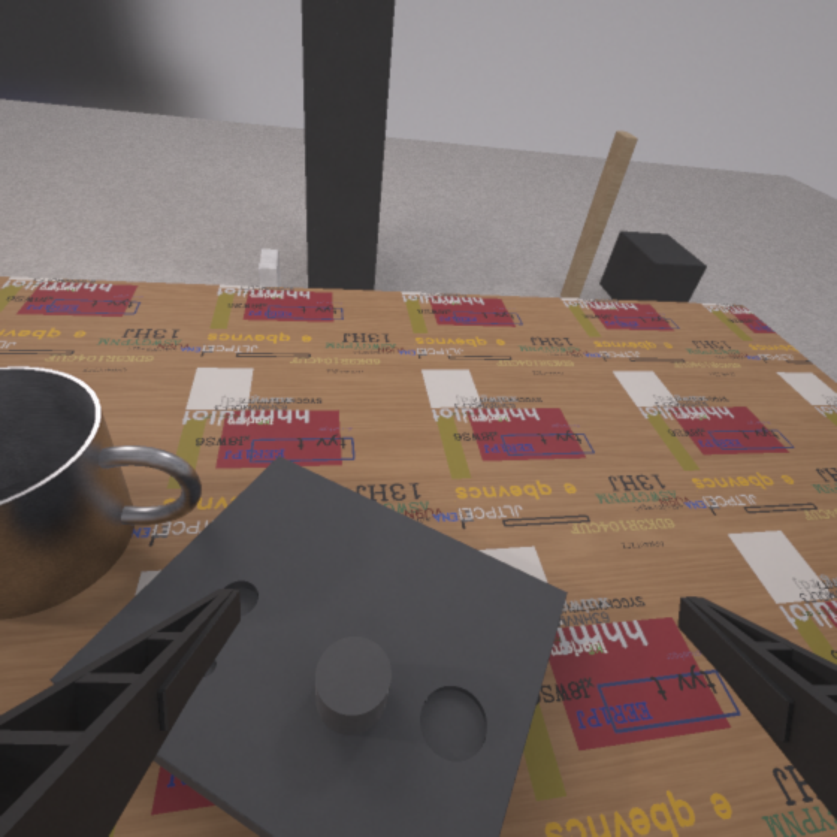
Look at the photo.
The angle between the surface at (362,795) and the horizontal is 0°.
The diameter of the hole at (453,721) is 3 cm.
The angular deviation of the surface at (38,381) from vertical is 1°.
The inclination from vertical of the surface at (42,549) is 2°.
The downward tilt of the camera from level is 41°.
